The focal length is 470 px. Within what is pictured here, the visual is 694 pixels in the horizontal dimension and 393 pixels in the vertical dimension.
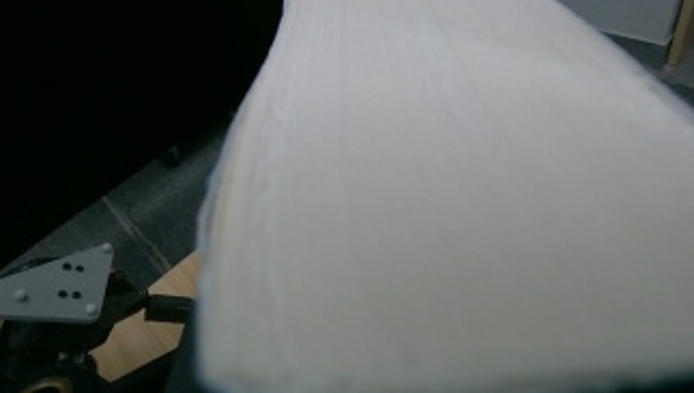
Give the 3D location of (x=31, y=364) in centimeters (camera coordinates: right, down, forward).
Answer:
(-18.7, 9.9, 27.3)

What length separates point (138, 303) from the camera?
36.5 centimetres

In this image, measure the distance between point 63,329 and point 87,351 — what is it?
32 mm

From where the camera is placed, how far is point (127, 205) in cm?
151.4

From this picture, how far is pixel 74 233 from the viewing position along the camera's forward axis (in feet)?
4.854

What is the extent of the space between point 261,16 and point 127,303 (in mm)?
1279

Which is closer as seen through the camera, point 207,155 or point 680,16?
point 680,16

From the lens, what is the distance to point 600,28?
142.1cm

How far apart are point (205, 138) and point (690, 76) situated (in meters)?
1.511

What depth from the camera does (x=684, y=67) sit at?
4.295ft

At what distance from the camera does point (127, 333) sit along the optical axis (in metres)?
0.437

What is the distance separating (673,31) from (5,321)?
1.585 metres

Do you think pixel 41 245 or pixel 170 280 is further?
pixel 41 245

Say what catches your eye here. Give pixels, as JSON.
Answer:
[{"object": "white page block", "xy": [497, 175]}]

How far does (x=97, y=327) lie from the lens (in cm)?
32.2

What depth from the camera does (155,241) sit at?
1381 millimetres

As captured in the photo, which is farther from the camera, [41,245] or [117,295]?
[41,245]

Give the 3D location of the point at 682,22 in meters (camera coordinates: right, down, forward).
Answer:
(0.903, -0.469, 1.246)
